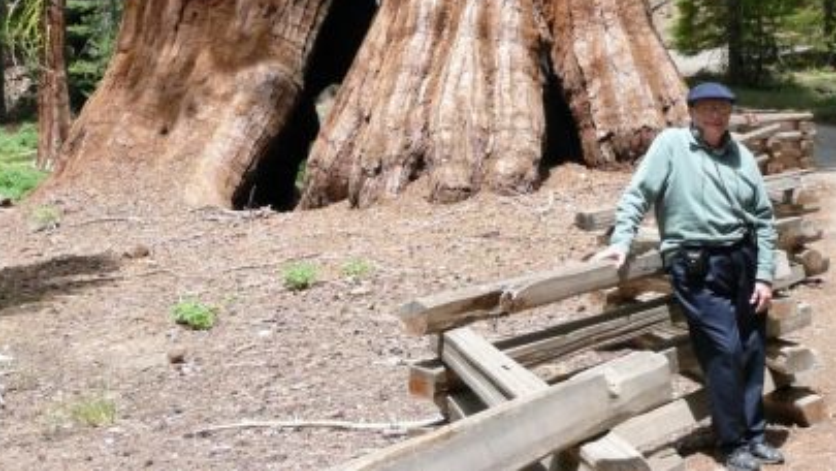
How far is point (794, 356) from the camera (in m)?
6.172
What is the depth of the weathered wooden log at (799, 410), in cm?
627.7
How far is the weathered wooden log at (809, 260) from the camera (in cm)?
915.6
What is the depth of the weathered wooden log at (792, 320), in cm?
615.6
